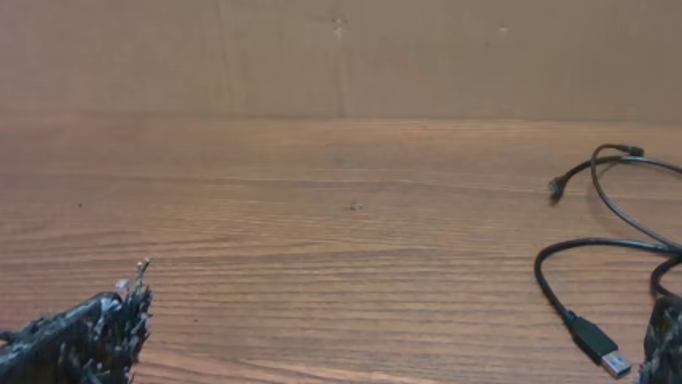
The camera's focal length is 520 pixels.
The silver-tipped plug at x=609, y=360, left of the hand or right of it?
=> Right, no doubt.
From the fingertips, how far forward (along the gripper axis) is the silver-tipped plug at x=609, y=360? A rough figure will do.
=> 15 cm ahead.
